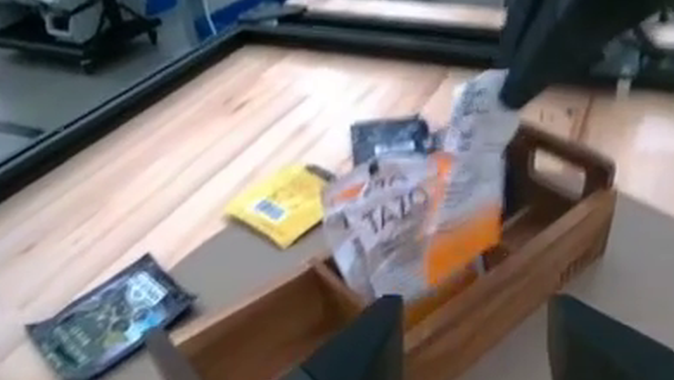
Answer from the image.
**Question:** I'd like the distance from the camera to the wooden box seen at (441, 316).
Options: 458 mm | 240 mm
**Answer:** 240 mm

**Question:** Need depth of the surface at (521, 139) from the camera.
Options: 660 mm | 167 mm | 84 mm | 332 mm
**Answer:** 332 mm

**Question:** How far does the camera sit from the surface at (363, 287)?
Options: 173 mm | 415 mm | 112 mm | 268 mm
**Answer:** 268 mm

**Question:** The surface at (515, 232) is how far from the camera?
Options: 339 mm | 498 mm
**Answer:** 339 mm

